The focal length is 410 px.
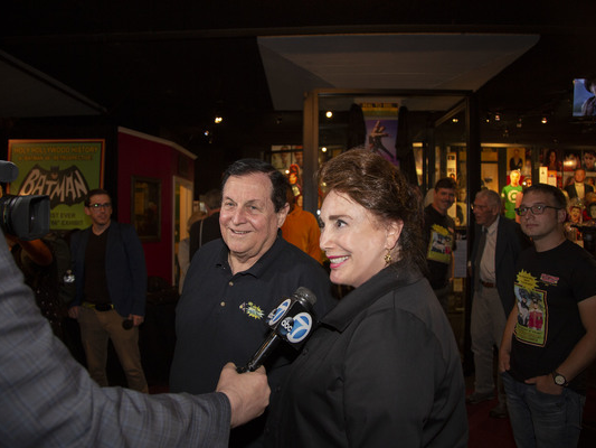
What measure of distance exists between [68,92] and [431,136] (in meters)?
5.66

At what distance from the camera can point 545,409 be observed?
2.13 metres

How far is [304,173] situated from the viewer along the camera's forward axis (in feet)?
14.4

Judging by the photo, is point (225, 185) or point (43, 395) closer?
point (43, 395)

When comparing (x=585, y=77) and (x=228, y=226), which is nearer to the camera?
(x=228, y=226)

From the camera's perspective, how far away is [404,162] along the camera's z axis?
500cm

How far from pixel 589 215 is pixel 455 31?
5.97 metres

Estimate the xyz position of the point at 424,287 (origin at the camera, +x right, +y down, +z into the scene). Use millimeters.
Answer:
(362, 181, 1166)

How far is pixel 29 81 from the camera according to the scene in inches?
229

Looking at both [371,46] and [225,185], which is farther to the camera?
[371,46]

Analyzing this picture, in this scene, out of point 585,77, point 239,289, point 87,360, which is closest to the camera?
point 239,289

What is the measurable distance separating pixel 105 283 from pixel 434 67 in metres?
4.40

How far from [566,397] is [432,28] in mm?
3535

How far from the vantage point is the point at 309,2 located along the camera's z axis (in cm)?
385

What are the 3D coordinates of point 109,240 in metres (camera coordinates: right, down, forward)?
(-1.78, 0.15, 3.80)

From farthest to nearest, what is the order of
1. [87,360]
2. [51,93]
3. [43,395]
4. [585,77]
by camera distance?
1. [51,93]
2. [585,77]
3. [87,360]
4. [43,395]

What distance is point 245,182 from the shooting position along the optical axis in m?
1.86

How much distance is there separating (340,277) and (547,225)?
1.59m

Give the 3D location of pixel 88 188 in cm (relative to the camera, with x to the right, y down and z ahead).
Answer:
(-351, -59, 678)

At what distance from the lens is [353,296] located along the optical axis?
1.17 metres

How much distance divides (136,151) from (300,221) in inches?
197

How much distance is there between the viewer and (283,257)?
1865 mm

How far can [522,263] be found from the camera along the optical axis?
2.46 metres
